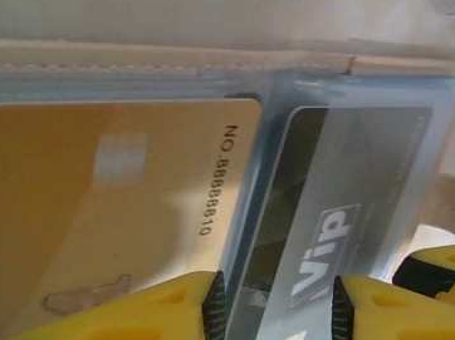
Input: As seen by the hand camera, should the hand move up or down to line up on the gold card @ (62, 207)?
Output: up
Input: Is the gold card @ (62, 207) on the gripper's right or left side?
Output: left
